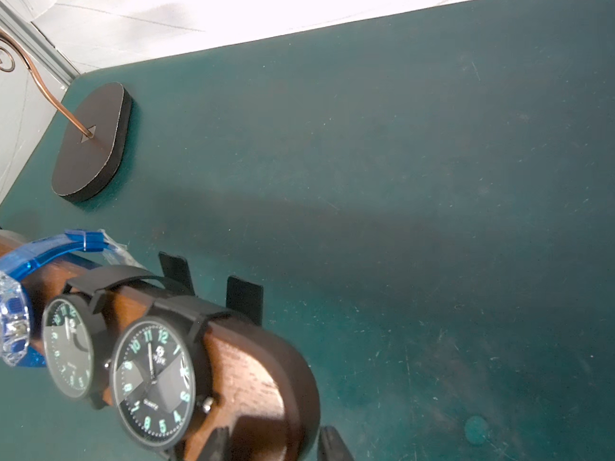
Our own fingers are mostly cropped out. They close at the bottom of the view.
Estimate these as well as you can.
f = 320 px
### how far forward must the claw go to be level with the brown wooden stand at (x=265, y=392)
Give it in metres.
0.006 metres

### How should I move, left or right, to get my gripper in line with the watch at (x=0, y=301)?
left

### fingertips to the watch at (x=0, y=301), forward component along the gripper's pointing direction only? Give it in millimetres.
58 millimetres

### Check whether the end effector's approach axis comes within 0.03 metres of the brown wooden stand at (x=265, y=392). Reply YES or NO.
YES

